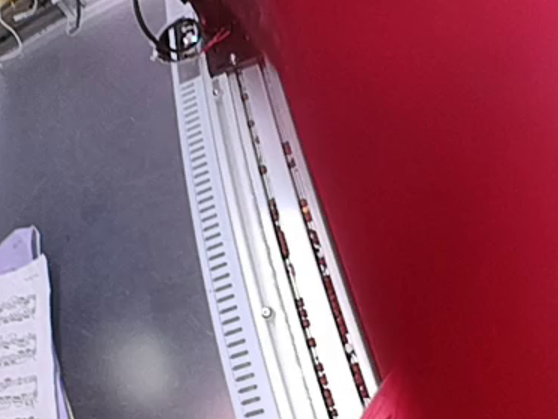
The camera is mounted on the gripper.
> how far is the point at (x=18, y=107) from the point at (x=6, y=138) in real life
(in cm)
5.8 centimetres.
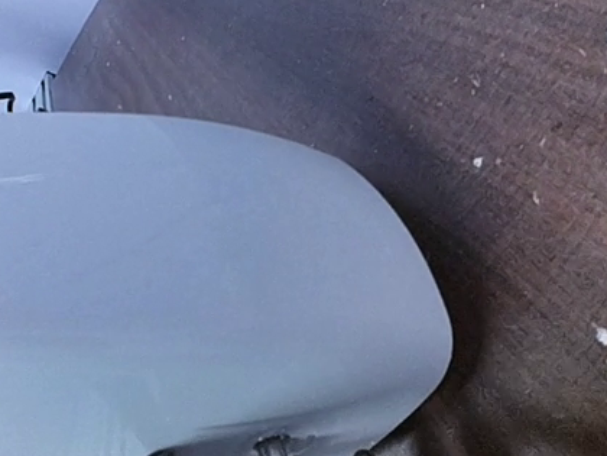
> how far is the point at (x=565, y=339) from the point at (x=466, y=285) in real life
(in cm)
3.2 centimetres.
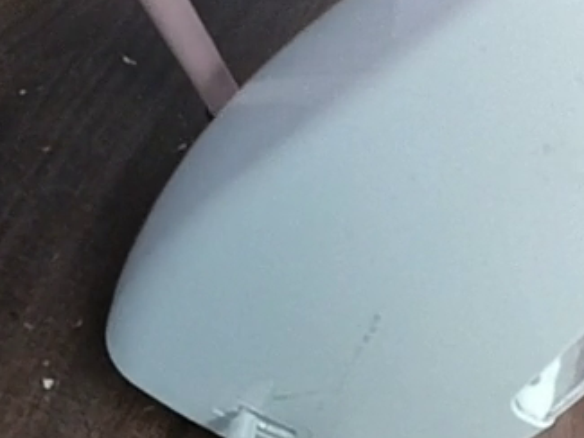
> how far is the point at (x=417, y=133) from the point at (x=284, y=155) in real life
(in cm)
2.2 centimetres.
